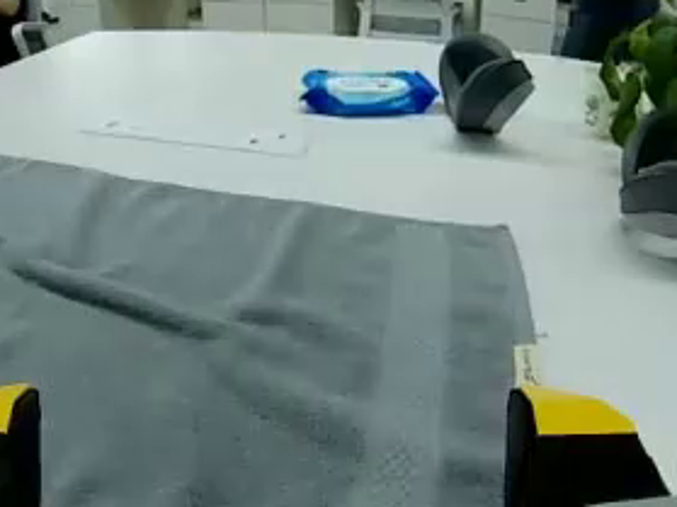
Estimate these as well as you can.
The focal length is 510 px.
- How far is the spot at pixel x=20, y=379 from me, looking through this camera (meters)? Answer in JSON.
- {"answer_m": 0.259}
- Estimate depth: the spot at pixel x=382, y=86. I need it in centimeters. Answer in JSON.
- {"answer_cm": 66.5}
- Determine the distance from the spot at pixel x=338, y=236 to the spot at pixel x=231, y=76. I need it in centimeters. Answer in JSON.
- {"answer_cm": 48.1}
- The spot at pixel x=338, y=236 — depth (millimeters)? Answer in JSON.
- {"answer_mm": 412}
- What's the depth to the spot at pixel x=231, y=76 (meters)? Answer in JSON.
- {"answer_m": 0.774}
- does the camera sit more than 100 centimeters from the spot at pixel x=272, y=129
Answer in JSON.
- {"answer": false}
